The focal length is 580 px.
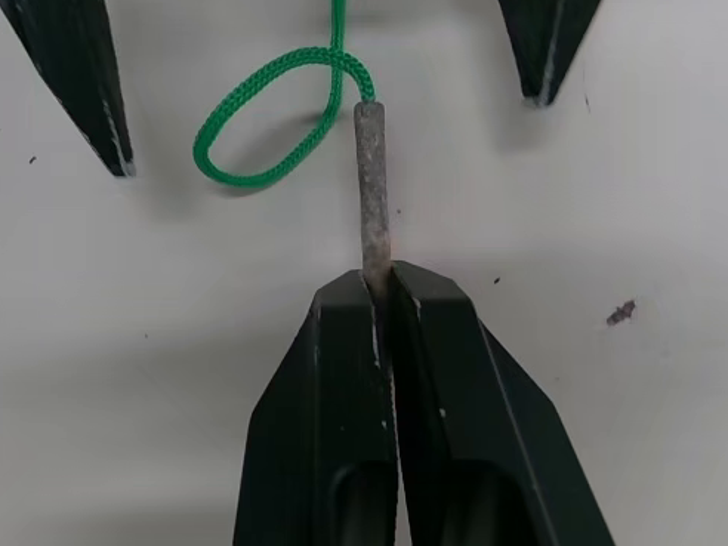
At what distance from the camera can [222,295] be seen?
11.2 cm

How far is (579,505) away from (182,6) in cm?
11.5

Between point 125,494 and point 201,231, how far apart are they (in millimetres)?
52

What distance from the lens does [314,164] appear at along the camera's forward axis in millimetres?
117

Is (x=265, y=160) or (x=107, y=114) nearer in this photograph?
(x=107, y=114)

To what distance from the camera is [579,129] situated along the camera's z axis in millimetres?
126

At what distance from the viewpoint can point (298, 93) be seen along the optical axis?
0.390 feet

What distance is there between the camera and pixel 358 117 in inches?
4.49

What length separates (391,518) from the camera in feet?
0.20

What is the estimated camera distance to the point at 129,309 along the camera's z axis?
0.11m

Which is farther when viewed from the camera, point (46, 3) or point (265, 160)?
point (265, 160)

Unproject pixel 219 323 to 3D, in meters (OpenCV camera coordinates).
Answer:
(-0.028, 0.010, 0.111)

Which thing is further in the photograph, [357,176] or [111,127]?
[357,176]

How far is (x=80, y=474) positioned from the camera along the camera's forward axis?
0.350 feet

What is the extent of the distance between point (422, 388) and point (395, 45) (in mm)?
83

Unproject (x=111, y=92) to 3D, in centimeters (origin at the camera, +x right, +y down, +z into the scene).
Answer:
(-3.8, -2.7, 8.3)
